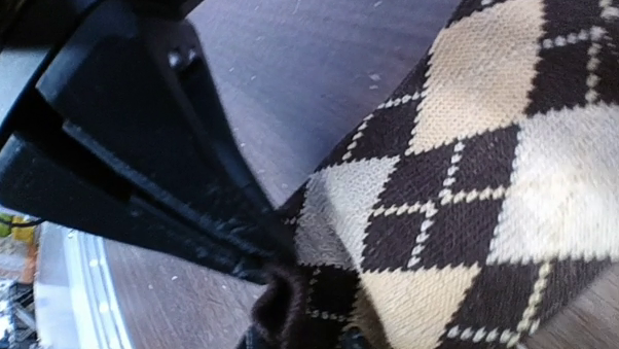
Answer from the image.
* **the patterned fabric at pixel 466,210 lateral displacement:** right: 3.6 centimetres
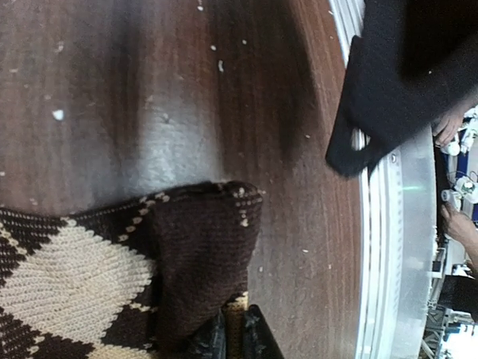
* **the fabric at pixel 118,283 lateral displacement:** left: 3.5 centimetres
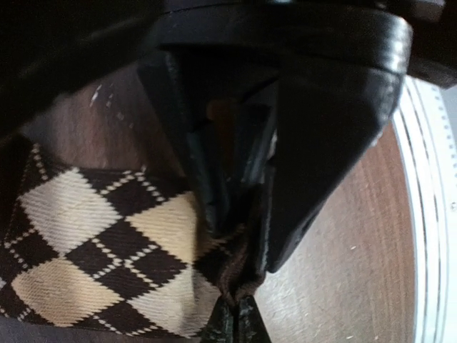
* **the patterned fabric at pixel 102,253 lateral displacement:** left: 5.7 centimetres
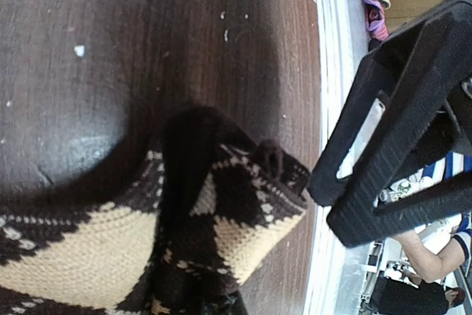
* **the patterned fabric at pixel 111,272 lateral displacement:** left: 2.9 centimetres
